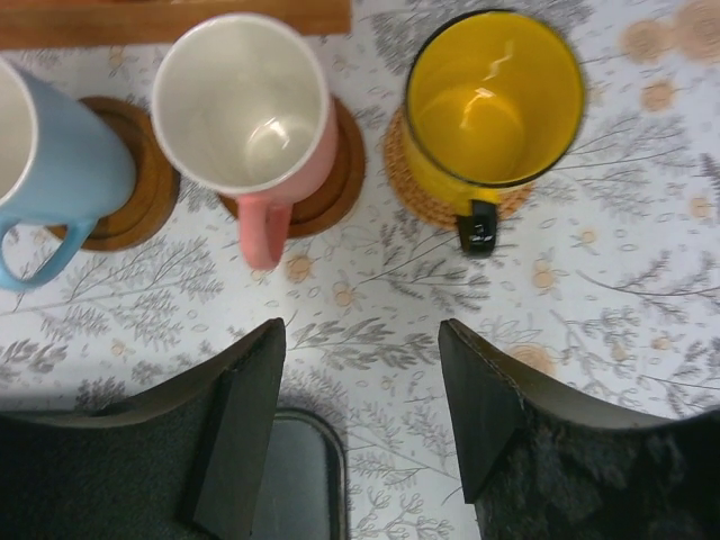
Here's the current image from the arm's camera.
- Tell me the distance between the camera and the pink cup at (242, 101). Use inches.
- Around 10.3 in.
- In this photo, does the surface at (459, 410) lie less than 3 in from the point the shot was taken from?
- No
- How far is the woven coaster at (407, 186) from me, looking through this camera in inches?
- Close to 11.8 in.
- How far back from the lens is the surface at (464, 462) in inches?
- 4.6 in.
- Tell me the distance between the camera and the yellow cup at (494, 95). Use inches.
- The yellow cup at (494, 95) sits about 11.2 in away.
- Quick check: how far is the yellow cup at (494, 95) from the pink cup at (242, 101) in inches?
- About 6.3 in apart.
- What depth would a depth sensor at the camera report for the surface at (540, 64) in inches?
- Depth: 9.0 in.
